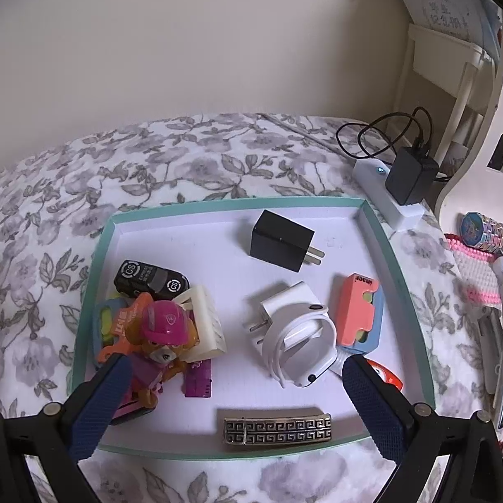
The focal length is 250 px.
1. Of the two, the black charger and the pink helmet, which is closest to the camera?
The pink helmet
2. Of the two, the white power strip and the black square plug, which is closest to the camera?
The black square plug
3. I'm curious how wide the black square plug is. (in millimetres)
Approx. 42 mm
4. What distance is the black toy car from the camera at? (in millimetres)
Approx. 205 mm
